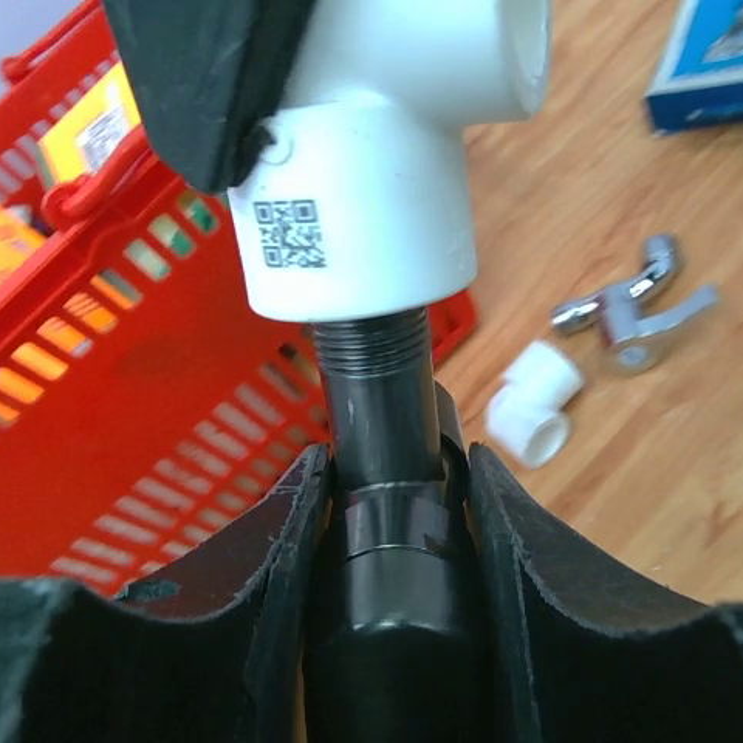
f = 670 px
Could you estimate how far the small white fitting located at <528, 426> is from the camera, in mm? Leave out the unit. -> 351
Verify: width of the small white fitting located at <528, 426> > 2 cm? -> yes
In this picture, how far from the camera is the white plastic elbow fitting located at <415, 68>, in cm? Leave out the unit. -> 8.5
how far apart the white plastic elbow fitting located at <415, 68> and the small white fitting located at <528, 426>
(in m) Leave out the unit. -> 0.282
